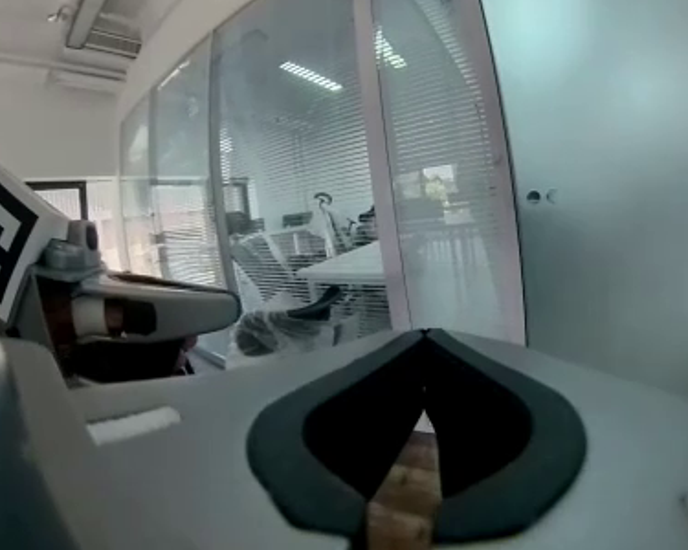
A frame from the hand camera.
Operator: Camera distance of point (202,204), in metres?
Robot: Around 1.656 metres
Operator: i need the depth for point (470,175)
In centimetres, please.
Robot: Around 75.2 centimetres
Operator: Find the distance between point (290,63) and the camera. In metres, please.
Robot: Around 1.024 metres
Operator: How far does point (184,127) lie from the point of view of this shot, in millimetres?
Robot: Around 1647 millimetres
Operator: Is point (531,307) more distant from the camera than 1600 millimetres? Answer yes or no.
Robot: No
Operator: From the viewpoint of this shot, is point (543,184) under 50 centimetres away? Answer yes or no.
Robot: No
